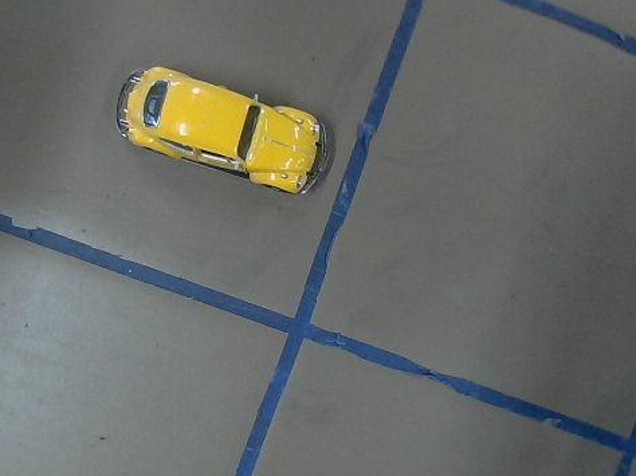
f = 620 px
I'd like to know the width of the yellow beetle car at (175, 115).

roughly 4.4 centimeters

